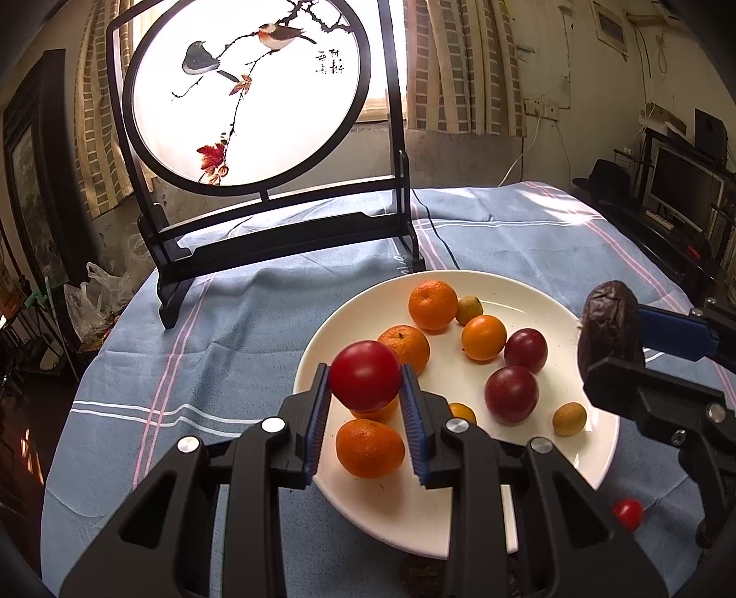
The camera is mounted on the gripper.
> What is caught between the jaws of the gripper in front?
The gripper is holding a round, shiny red fruit that looks like a small tomato.
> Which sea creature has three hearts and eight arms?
An octopus
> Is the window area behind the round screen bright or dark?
Bright
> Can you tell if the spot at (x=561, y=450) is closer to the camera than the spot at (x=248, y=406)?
Yes
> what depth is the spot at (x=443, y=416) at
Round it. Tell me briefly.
Close to 8 cm.
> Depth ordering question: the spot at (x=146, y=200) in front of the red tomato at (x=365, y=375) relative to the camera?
No
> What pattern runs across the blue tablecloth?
It has thin pink and white stripes that cross each other.
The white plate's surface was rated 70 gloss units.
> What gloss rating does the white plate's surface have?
The white plate's surface is rated 70 gloss units.
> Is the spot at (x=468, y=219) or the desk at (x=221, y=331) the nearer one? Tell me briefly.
The desk at (x=221, y=331) is nearer.
